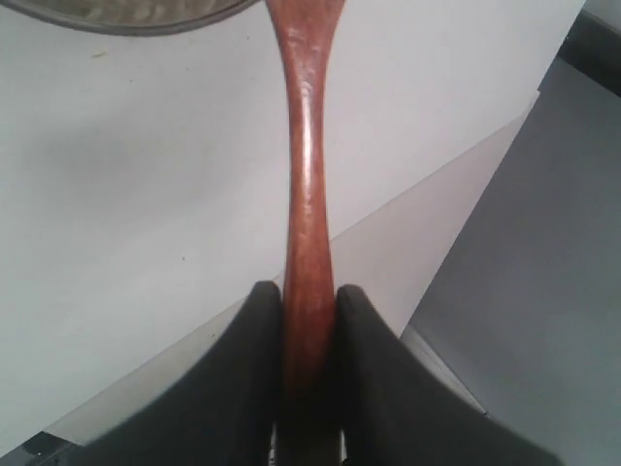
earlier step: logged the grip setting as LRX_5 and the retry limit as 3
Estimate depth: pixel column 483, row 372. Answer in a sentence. The distance from the camera to pixel column 483, row 372 is 994 mm.
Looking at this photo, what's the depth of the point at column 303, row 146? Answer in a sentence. In this image, the depth of the point at column 303, row 146 is roughly 113 mm.
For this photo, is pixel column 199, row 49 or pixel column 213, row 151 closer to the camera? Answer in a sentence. For pixel column 199, row 49 versus pixel column 213, row 151, closer to the camera is pixel column 199, row 49.
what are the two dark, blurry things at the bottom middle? the gripper's fingers
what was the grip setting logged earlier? the grip setting was logged as LRX_5.
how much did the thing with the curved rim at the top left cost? i can't tell what it cost just from the photo.
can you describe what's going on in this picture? a long, glossy reddish-brown object runs down the middle of the view, with its lower end between two dark gripper fingers. behind it is a big white surface with a few small specks, and part of something round with a greyish rim shows at the top left. off to the right there's a plain grey area.
